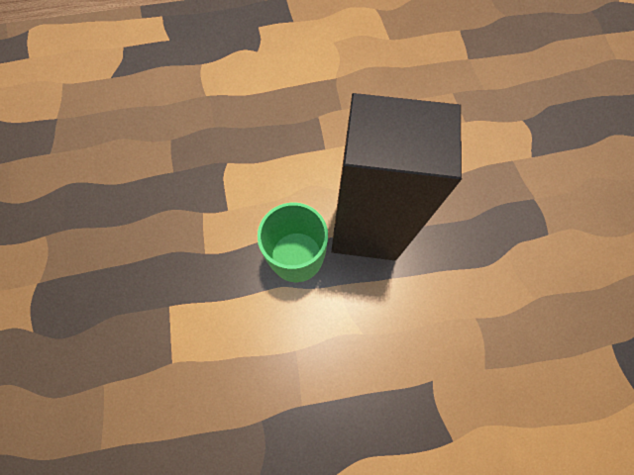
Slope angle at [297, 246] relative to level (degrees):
0
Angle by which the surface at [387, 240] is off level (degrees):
90
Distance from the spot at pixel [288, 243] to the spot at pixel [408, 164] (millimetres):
144
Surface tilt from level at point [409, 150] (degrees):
0
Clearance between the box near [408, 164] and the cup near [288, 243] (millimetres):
4
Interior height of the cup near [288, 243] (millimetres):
49
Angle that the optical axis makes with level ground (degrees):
70
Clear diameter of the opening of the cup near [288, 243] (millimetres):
42
